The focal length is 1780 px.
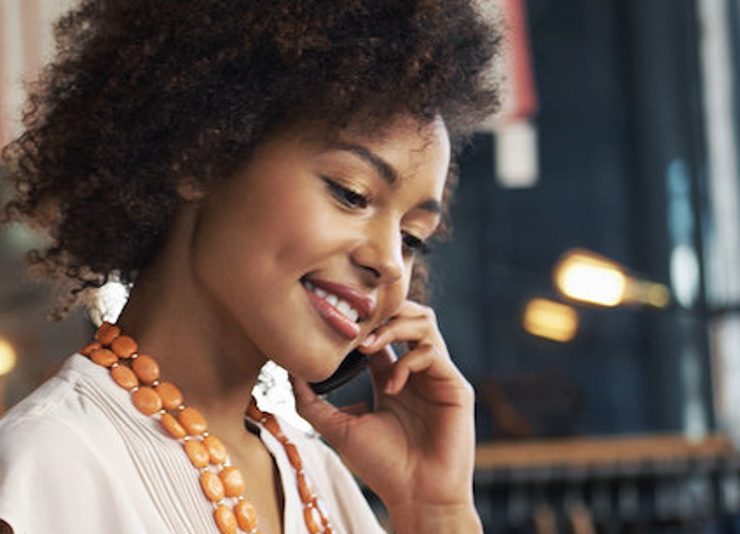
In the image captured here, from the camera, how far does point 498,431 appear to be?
3849 millimetres

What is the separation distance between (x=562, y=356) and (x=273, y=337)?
9.49 ft

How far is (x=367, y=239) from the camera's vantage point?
1.45 metres

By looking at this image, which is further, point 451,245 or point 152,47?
point 451,245

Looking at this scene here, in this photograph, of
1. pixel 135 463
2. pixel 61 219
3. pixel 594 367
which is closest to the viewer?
pixel 135 463

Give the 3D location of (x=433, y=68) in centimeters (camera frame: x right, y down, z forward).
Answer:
(5, -17, 152)

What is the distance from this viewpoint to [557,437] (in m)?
4.12

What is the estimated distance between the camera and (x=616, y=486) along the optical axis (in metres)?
3.89

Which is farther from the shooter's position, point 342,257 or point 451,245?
point 451,245

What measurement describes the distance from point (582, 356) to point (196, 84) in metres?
2.90

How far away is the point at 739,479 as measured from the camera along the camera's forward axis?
3968mm

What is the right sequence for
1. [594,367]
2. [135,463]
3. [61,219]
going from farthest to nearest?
[594,367], [61,219], [135,463]

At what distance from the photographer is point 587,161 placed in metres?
4.42

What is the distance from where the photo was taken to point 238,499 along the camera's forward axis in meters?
1.43

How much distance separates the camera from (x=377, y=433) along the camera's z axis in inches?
62.3

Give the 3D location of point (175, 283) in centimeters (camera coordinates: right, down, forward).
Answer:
(-16, 1, 151)

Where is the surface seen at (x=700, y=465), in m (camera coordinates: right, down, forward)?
(0.68, 0.41, 3.73)

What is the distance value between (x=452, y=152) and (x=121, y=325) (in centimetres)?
33

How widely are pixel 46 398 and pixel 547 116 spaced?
10.5ft

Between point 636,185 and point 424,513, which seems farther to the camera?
point 636,185

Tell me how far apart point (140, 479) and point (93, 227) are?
306 millimetres

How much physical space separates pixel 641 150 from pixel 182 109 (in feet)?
9.99

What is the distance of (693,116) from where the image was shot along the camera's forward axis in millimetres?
4447
